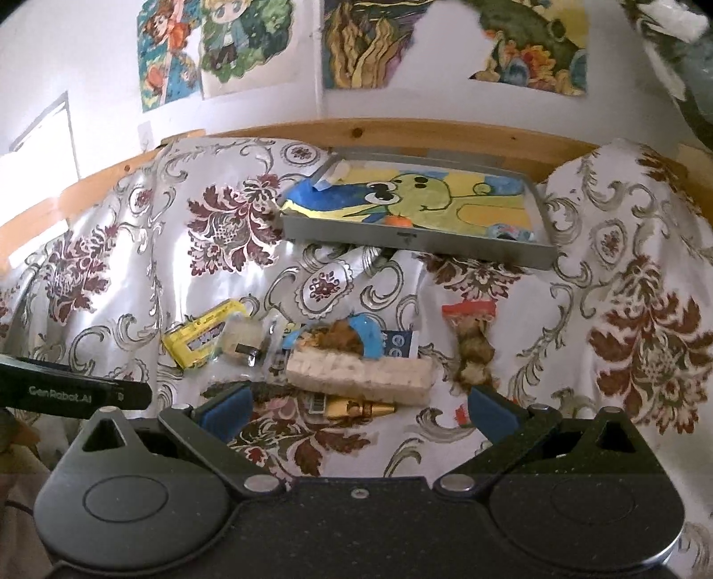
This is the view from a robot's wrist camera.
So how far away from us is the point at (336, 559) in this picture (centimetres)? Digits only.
3.8
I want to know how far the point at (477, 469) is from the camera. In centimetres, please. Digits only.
6.0
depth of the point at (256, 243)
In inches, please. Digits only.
17.3
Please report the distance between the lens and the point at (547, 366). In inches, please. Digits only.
11.6
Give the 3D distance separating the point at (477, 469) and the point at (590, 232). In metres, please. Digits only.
0.432
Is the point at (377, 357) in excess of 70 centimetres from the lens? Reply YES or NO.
NO
